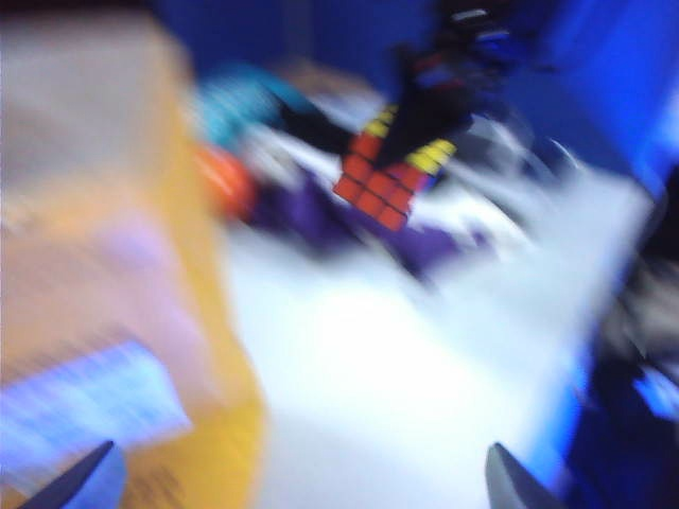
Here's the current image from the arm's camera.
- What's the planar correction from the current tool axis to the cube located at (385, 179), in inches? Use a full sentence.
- To center the cube located at (385, 179) on the tool axis, the gripper moves 1.2 in right and 1.2 in down.
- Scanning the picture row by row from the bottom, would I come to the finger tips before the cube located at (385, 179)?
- Yes.
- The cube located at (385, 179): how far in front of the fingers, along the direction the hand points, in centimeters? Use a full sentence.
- The axial distance from the jaws to the cube located at (385, 179) is 24.0 cm.
